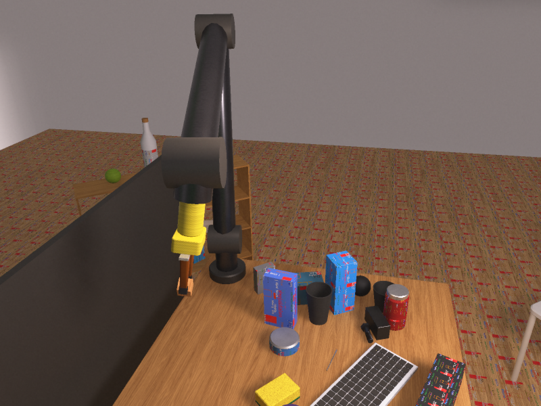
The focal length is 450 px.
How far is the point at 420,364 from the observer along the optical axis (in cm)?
119.2

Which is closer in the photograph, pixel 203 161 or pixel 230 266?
pixel 203 161

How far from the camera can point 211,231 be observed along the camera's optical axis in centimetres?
148.1

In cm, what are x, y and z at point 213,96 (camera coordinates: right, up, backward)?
(-12.6, 23.5, -98.5)

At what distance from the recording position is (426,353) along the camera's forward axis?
122.6 centimetres

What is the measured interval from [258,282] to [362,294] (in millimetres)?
335

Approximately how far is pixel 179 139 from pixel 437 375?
816mm

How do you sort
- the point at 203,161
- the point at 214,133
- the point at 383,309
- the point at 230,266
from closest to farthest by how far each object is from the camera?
the point at 203,161
the point at 214,133
the point at 383,309
the point at 230,266

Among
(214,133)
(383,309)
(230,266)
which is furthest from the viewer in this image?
(230,266)

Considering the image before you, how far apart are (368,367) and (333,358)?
0.098m

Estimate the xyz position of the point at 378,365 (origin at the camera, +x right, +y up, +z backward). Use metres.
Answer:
(0.283, -0.424, -1.171)

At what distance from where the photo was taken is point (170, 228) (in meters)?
1.555

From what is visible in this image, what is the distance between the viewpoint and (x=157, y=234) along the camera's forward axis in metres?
1.469

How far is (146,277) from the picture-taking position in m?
1.418

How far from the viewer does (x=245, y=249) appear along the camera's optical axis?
272.4cm

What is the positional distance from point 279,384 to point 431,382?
36.0 cm

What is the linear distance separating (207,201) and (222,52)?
0.505m

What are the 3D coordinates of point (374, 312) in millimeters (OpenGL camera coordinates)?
(306, -322, -1309)

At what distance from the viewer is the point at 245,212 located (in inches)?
103.03

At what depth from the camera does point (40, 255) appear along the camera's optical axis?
3.123 feet

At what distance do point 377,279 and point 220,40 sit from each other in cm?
91.9

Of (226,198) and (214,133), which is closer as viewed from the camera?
(214,133)
